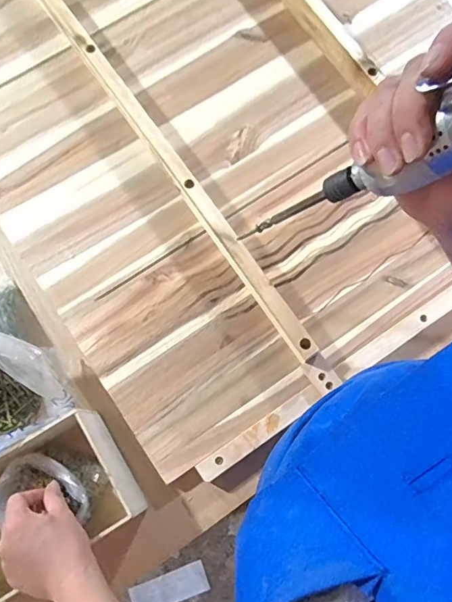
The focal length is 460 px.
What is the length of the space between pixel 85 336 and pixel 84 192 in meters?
0.205

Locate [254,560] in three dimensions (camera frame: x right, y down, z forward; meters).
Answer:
(0.015, 0.130, 0.215)

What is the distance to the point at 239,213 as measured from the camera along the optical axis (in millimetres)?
616

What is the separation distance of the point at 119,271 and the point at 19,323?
0.139m

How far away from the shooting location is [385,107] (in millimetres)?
244

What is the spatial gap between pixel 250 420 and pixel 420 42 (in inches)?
23.73

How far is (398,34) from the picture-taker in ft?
2.274

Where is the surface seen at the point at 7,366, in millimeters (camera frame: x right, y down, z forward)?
(-235, 76, 516)

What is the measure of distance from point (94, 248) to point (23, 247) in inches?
3.77

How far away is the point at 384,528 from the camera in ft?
0.639

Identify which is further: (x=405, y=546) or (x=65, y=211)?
(x=65, y=211)

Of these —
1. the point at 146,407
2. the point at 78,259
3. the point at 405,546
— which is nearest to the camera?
the point at 405,546

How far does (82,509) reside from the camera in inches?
20.04

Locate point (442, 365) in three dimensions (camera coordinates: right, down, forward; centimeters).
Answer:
(13.7, 4.2, 27.6)

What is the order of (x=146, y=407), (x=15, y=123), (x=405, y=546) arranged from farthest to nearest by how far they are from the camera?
(x=15, y=123) → (x=146, y=407) → (x=405, y=546)

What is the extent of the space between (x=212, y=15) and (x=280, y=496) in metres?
0.702

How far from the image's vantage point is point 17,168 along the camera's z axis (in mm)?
663

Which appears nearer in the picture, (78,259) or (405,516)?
(405,516)

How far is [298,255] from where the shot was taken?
0.596 meters

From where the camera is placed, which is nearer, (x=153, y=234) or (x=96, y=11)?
(x=153, y=234)

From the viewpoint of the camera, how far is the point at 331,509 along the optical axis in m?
0.217

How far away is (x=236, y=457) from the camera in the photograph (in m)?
0.525

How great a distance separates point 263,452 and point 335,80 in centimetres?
51.8
